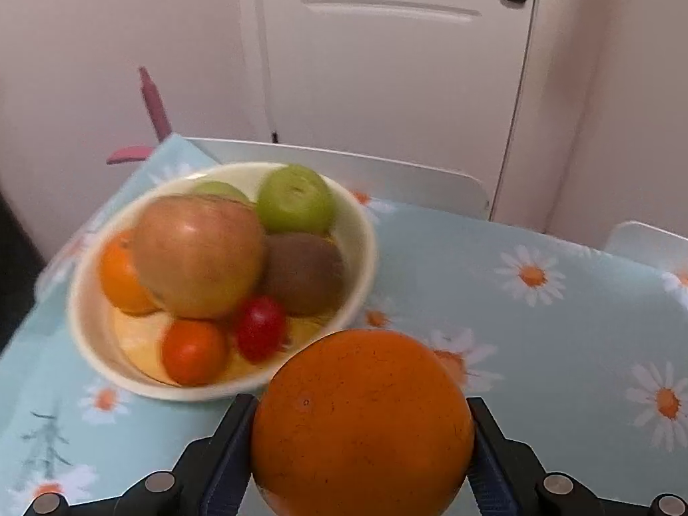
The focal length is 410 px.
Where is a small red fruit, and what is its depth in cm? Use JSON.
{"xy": [262, 328], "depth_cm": 20.4}
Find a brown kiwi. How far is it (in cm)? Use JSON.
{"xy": [306, 273], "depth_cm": 22.0}
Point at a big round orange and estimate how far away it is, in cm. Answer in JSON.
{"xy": [361, 438], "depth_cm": 8.4}
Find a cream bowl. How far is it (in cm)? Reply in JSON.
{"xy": [357, 265], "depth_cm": 23.5}
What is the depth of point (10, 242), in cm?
37.3
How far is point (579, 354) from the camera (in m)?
0.229
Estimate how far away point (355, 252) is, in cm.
24.9
